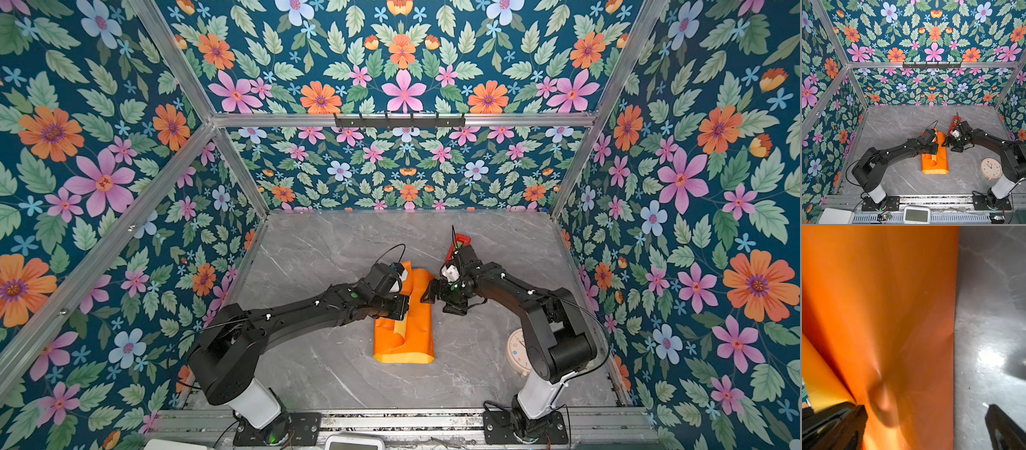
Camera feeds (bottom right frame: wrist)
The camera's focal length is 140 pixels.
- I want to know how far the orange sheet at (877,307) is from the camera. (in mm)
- 78 millimeters or so.
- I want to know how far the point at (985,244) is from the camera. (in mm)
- 85 millimeters or so.
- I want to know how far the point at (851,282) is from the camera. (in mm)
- 74 millimeters or so.
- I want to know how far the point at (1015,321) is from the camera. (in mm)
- 89 millimeters or so.
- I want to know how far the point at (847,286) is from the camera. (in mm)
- 76 millimeters or so.
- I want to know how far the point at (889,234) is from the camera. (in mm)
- 65 millimeters or so.
